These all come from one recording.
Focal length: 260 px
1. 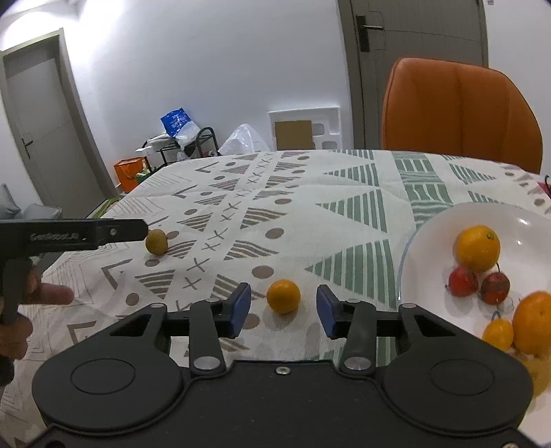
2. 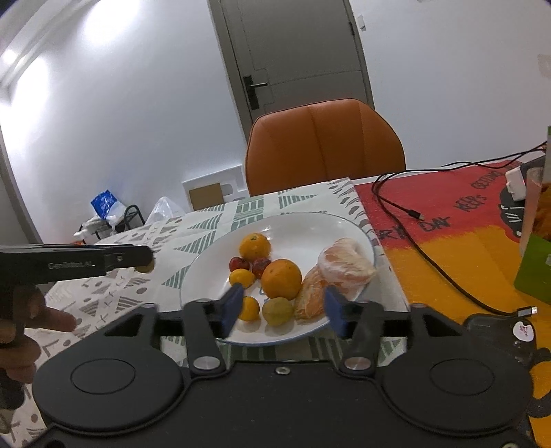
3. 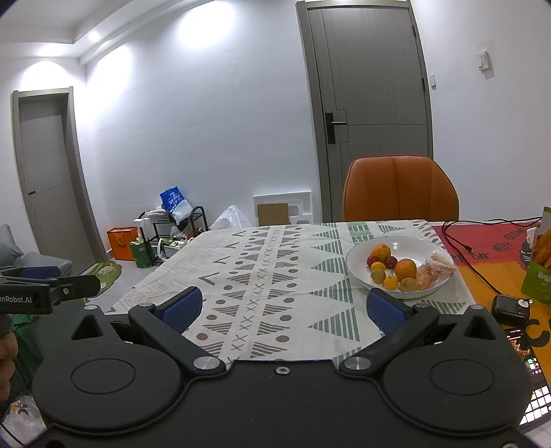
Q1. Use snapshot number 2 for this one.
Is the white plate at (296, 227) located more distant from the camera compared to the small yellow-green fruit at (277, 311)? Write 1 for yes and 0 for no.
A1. 1

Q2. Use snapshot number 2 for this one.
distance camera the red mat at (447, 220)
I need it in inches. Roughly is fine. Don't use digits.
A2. Twelve inches.

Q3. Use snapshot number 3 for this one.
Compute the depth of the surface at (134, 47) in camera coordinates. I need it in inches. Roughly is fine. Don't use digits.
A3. Sixty-seven inches.

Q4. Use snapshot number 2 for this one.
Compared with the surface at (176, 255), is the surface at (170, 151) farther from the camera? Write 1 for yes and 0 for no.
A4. 1

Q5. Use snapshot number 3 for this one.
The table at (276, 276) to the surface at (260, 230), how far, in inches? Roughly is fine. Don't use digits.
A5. Eleven inches.

